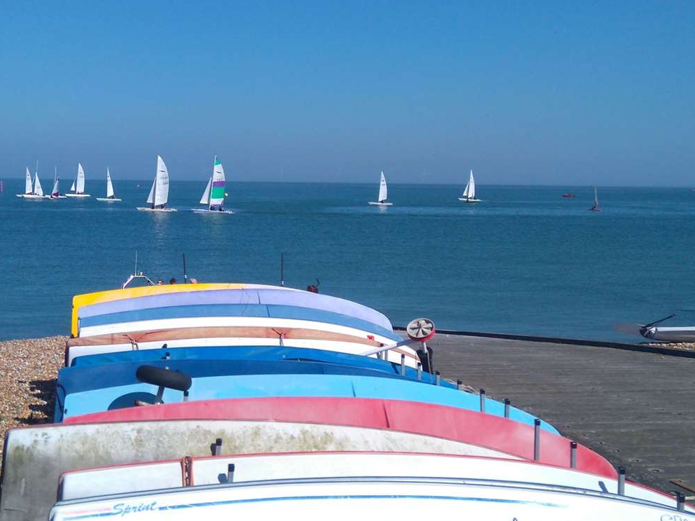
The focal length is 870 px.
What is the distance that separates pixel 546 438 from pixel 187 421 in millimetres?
2256

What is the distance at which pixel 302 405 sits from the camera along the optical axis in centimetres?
536

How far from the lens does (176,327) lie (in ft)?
30.4

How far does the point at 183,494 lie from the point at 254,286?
25.9ft

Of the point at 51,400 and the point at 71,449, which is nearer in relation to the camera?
the point at 71,449

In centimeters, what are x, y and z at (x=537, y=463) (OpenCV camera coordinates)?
(88, 95, 411)

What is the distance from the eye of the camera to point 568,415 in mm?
7855

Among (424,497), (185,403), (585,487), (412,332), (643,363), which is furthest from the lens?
(643,363)

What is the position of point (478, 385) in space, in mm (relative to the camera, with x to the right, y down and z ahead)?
(1389, 1340, 9386)

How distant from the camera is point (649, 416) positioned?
7.77m

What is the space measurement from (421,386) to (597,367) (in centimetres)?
451

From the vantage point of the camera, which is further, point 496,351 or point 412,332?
point 496,351

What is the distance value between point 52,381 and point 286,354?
3403 mm

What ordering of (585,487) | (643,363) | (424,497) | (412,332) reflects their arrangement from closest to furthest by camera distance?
(424,497)
(585,487)
(412,332)
(643,363)

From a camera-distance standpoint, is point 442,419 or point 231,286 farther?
point 231,286

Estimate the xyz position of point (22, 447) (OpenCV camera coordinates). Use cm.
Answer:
(-157, 91, 411)

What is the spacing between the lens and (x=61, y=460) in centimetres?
410

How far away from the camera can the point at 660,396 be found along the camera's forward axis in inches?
337

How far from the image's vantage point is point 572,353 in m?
11.3

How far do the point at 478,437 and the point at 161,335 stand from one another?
14.8ft

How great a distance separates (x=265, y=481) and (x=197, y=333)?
5.79 m

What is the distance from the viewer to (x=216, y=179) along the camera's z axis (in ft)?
227

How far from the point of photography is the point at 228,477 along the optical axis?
136 inches
